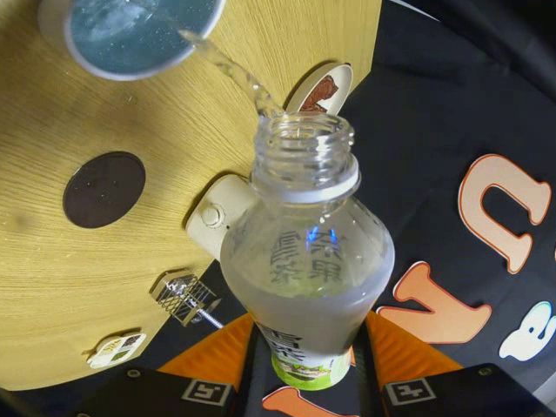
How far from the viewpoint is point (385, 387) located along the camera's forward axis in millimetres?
69

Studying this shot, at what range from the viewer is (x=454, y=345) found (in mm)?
536

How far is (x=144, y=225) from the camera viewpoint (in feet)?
1.350

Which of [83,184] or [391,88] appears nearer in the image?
[83,184]

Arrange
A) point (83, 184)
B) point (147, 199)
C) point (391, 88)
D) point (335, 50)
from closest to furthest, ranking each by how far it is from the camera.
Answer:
point (83, 184) < point (147, 199) < point (335, 50) < point (391, 88)

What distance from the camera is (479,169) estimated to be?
0.612m

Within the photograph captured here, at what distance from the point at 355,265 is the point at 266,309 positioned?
0.034 m

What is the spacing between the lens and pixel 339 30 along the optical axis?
40.6 cm

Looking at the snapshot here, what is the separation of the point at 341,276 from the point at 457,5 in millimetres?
1002

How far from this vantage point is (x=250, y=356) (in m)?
0.102

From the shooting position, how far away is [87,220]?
30.0cm

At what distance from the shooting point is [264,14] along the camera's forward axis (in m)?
0.268

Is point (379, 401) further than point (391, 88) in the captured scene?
No

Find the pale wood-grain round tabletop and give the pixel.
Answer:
(9, 129)

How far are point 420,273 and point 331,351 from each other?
1.859ft

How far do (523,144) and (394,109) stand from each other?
0.433 m

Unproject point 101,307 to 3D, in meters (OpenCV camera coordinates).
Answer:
(-0.339, 0.217, 0.433)

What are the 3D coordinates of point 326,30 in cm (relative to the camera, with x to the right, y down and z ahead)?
(7.1, -33.8, 38.0)

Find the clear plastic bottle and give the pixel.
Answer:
(308, 250)
